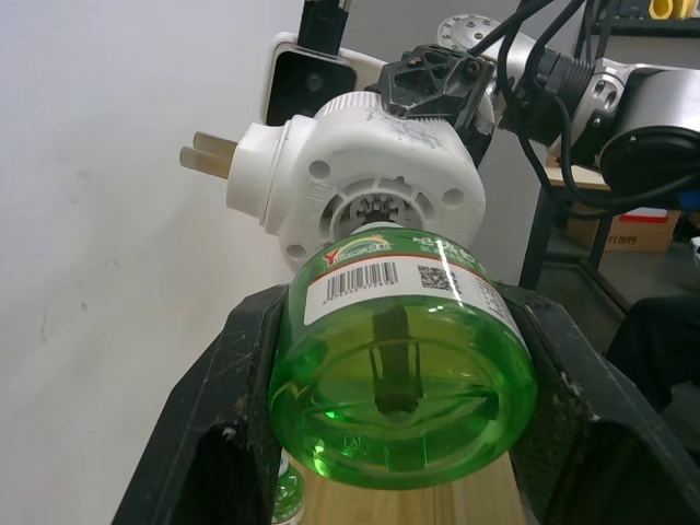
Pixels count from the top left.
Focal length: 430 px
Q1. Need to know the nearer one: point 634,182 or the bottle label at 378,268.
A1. The bottle label at 378,268 is nearer.

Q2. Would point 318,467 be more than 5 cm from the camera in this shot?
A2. yes

